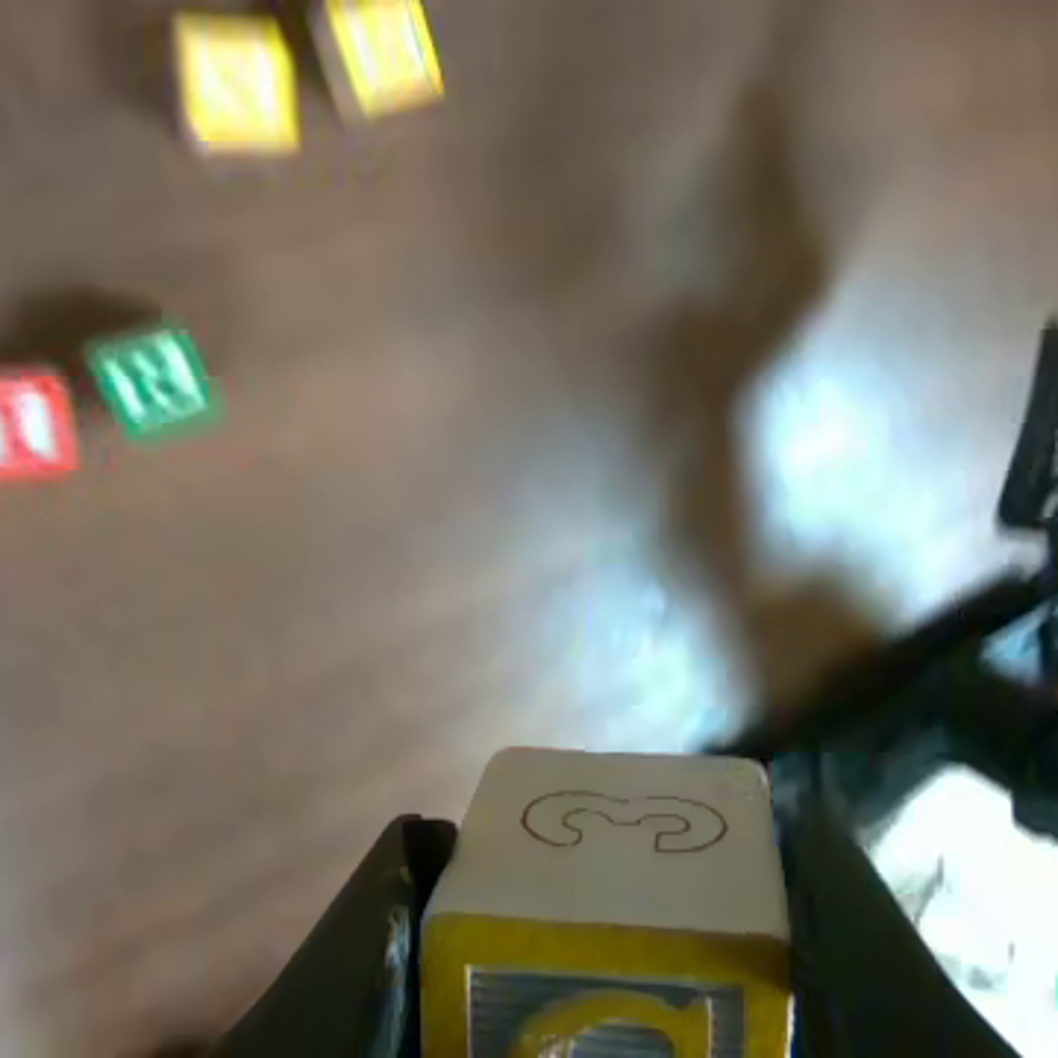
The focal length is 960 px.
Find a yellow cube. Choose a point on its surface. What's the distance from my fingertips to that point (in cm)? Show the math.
Where the fingertips would meet: pixel (577, 868), depth ≈ 9.5 cm
Yellow cube: pixel (236, 54), depth ≈ 29.2 cm
Forward = object depth - fingertip depth = 29.2 - 9.5 = 19.7 cm
Right of the fingertips ≈ -10.7 cm
Down from the fingertips ≈ -18.0 cm
Distance = √(forward² + right² + down²) = √(19.7² + (-10.7)² + (-18.0)²) = 28.8 cm
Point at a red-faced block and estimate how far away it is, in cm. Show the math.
Location: (13, 421)
Opposite edges: (6, 375), (18, 480)
Span in the image = √((18 - 6)² + (480 - 375)²) = 106 px
Real span ≈ 3.2 cm
Distance = focal length × real span / span in the image = 960 × 3.2 / 106 = 29.0 cm
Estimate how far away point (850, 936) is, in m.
0.069
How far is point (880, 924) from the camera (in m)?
0.069
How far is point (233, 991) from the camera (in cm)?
40.9
